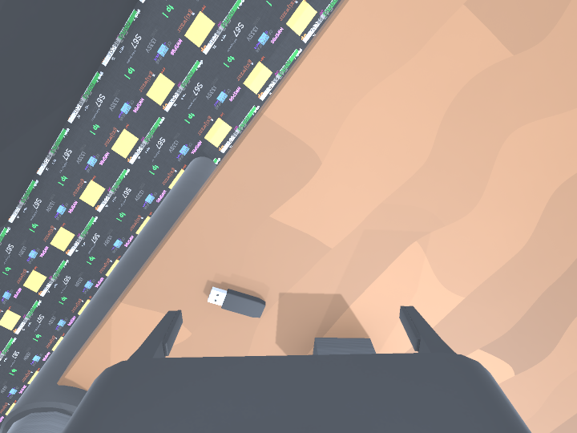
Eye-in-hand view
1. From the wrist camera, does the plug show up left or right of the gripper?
The plug? left.
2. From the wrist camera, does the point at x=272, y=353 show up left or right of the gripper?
The point at x=272, y=353? left.
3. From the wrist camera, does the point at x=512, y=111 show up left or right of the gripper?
The point at x=512, y=111? right.
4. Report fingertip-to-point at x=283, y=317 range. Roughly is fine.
Roughly 6 inches.
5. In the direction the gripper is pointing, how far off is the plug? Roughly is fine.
Still 5 inches.
